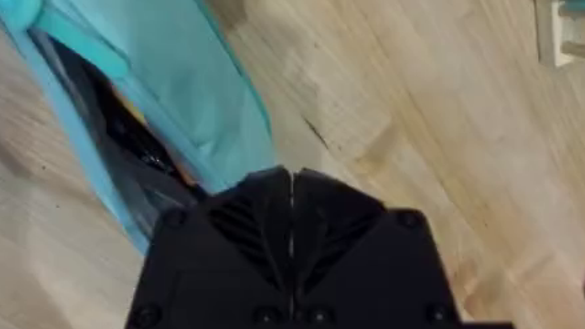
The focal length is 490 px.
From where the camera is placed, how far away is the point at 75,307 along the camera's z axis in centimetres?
31.9

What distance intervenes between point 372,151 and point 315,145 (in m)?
0.043

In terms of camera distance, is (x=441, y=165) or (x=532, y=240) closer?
(x=441, y=165)

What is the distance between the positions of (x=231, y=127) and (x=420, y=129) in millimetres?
157

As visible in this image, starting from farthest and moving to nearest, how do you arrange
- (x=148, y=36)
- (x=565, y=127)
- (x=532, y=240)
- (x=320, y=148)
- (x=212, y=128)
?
(x=532, y=240), (x=565, y=127), (x=320, y=148), (x=212, y=128), (x=148, y=36)

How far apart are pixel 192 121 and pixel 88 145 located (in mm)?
46

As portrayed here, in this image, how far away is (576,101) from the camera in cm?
37.2

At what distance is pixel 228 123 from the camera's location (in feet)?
0.784

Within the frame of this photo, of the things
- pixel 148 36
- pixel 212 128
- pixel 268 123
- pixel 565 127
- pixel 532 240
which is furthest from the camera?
pixel 532 240

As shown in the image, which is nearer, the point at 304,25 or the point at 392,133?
the point at 304,25

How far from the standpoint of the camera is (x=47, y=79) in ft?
0.568

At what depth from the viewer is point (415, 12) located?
1.005 feet

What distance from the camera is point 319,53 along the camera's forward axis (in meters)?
0.299

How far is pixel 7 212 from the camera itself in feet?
0.929

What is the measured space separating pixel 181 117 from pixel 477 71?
0.223m

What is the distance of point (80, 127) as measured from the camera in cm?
18.4

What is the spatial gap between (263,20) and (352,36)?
58 millimetres

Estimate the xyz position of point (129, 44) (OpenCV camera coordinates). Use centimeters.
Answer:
(-6.1, -4.5, 18.0)

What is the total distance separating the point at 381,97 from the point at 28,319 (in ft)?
0.883

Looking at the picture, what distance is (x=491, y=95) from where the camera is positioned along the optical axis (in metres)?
0.347

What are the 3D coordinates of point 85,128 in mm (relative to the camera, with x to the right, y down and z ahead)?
(-79, -14, 186)

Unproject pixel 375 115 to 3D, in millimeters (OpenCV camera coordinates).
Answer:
(55, -33, 327)
